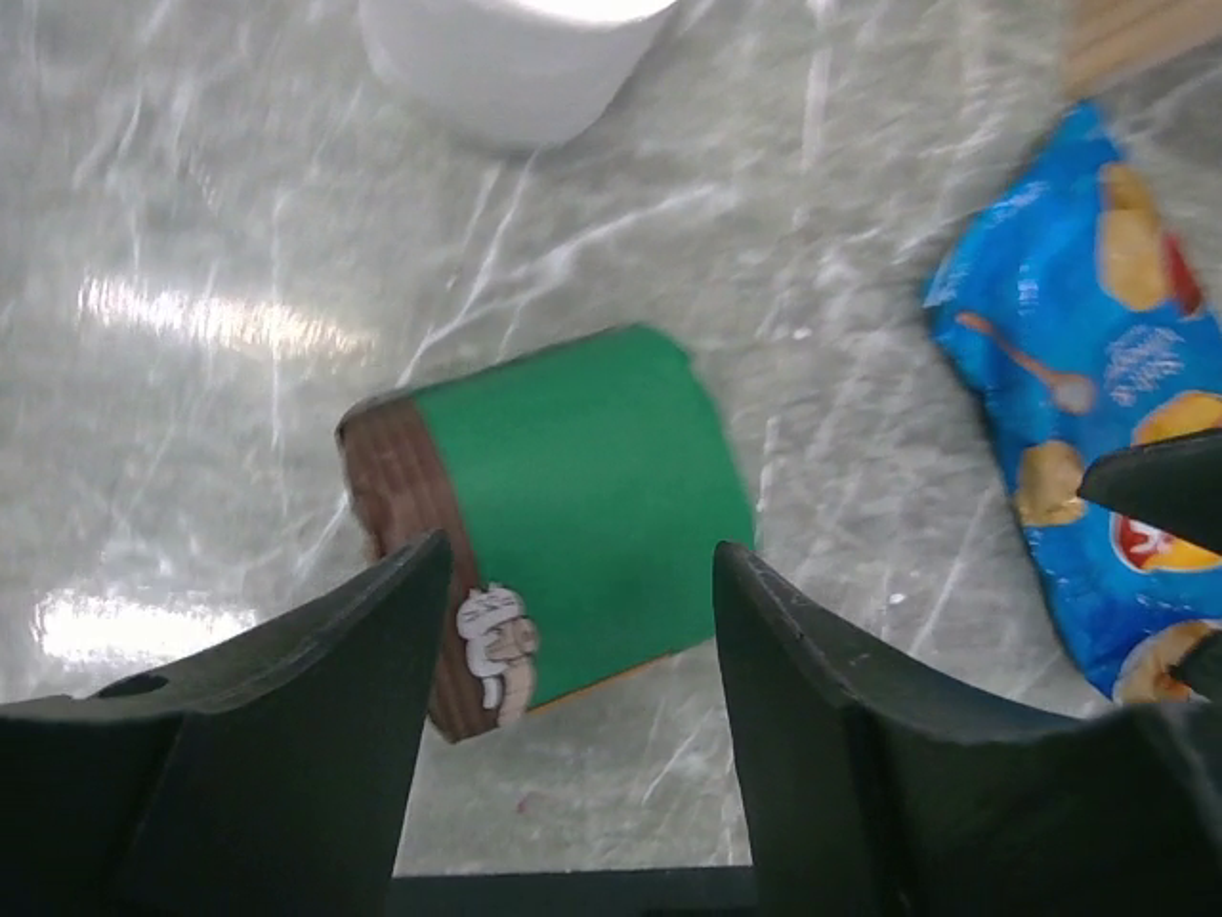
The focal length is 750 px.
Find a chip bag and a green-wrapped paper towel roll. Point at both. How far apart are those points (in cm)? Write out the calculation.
Chip bag: pixel (1072, 316), depth ~ 35.6 cm
Green-wrapped paper towel roll: pixel (575, 472), depth ~ 21.8 cm
Offset across the image ~ 24.4 cm
Depth offset = 35.6 - 21.8 = 13.8 cm
Straight-line distance = sqrt(offset across the image**2 + depth offset**2) = sqrt(24.4**2 + 13.8**2) = 28.0 cm
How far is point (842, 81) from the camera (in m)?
0.36
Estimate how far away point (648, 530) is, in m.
0.22
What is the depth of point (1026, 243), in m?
0.34
